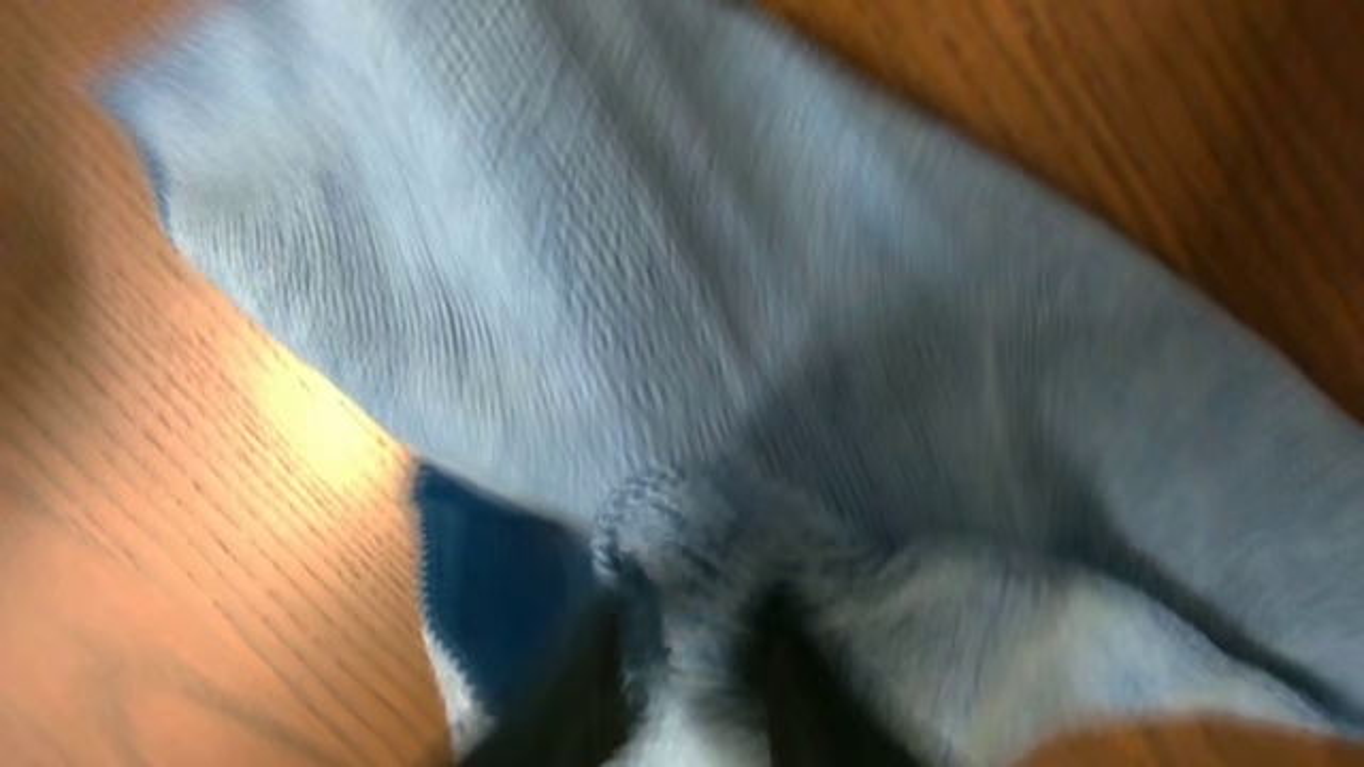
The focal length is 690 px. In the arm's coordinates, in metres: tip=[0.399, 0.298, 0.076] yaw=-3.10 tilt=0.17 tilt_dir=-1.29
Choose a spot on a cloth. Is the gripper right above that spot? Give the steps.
Cloth: at (717, 316)
Spot straight below the gripper: (689, 437)
Gap right in the picture ≈ 0.006 m
Gap up in the picture ≈ 0.031 m
Picture right, in the arm's axes = (cos(yaw), sin(yaw)) = (cos(-3.10), sin(-3.10)) = (-0.999, -0.042)
Picture up, in the arm's axes = (-sin(yaw), cos(yaw)) = (0.042, -0.999)
Move = gap right * picture right + gap up * picture up = 0.006 * (-0.999, -0.042) + 0.031 * (0.042, -0.999) = (-0.005, -0.031) m
Goal = tip + move = (0.399, 0.298) + (-0.005, -0.031) = (0.394, 0.267) m
Length of the move = sqrt((-0.005)^2 + (-0.031)^2) = 0.031 m
Lined up (within 0.02 m)? 0.031 >= 0.02, so no
